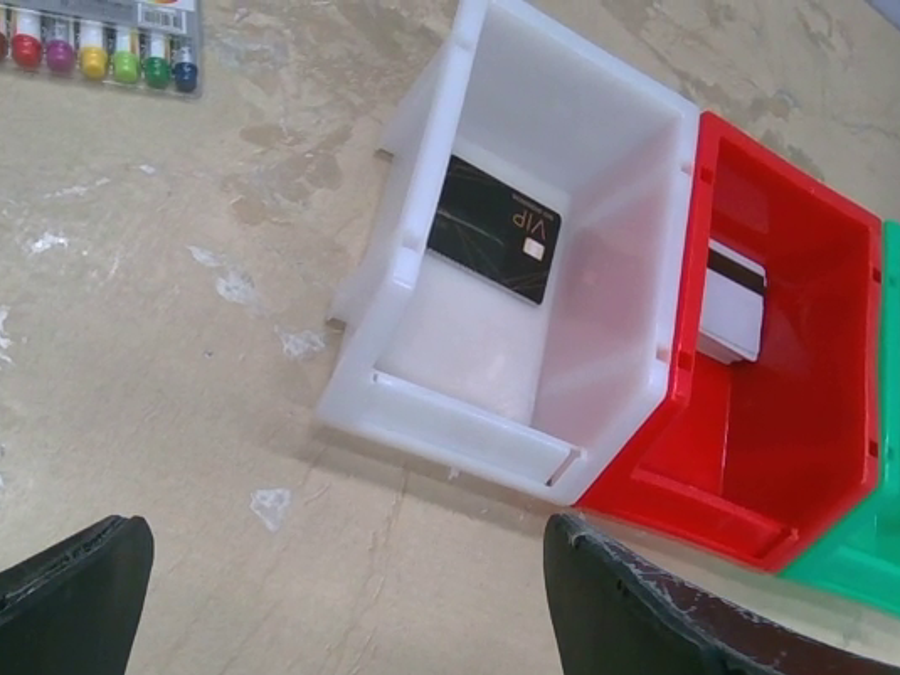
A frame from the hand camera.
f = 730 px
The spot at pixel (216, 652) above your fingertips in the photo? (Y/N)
N

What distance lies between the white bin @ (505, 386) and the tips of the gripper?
About 20.8 cm

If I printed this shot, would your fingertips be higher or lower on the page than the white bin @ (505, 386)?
Lower

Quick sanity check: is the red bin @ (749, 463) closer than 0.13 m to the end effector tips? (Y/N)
N

